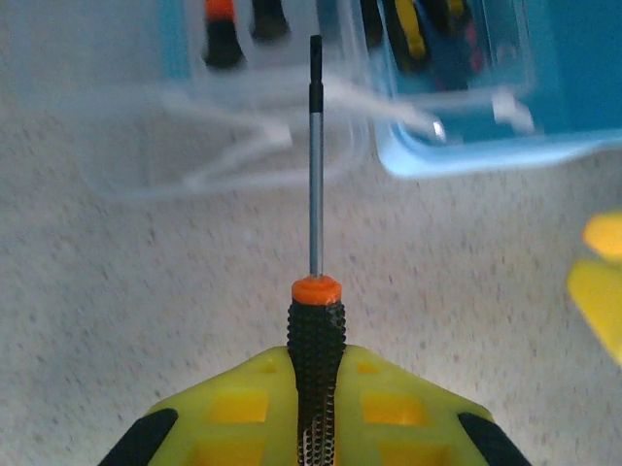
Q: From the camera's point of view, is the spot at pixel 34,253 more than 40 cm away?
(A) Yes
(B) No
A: (B)
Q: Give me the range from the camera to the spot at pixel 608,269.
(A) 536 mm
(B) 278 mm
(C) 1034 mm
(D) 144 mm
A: (D)
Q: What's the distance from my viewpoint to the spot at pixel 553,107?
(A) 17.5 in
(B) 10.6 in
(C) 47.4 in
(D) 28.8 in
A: (B)
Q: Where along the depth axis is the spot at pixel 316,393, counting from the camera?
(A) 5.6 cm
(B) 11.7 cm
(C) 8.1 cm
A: (C)
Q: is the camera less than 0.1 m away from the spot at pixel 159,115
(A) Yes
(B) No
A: (B)
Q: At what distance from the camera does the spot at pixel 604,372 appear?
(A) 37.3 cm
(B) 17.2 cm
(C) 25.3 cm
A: (C)
